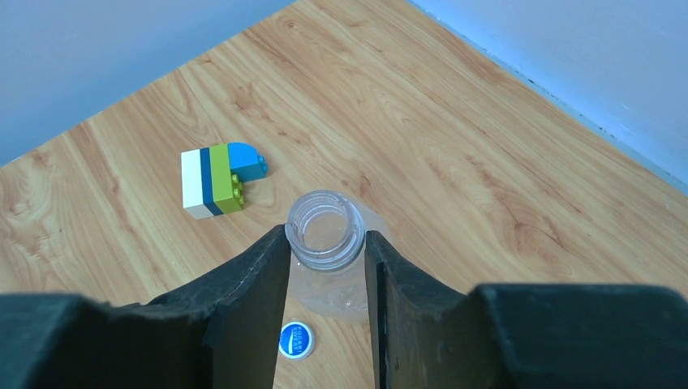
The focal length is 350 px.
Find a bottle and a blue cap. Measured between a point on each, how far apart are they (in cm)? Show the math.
Bottle: pixel (330, 220), depth ≈ 15.1 cm
Blue cap: pixel (297, 339), depth ≈ 29.0 cm
Gap across the image ≈ 11.5 cm
Depth gap = 29.0 − 15.1 = 13.9 cm
Distance = √(gap across the image² + depth gap²) = √(11.5² + 13.9²) = 18.0 cm
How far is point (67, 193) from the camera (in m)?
0.37
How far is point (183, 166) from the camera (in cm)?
34.7
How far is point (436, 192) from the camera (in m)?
0.36
